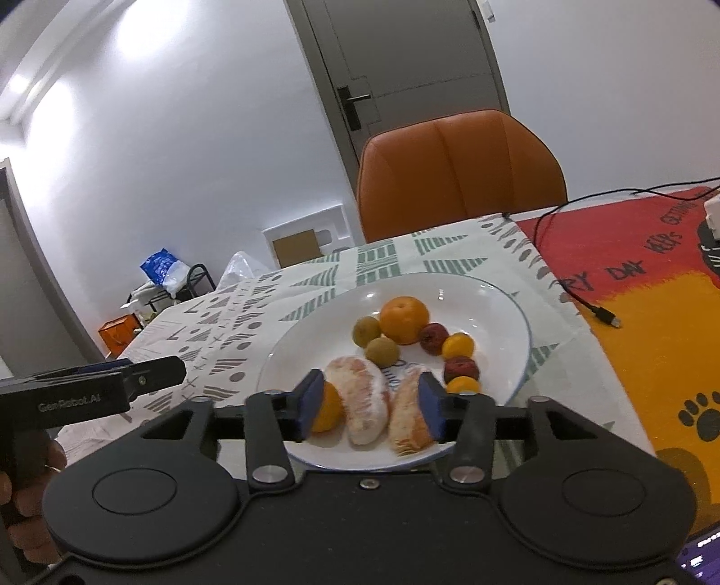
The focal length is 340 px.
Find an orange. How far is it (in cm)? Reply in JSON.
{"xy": [403, 315], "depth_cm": 27.4}
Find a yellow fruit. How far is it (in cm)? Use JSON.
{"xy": [331, 413], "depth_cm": 22.2}
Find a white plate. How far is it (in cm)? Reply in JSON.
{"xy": [466, 303], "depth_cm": 27.9}
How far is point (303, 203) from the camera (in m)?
1.721
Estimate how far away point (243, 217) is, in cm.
176.5
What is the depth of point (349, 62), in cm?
133.9
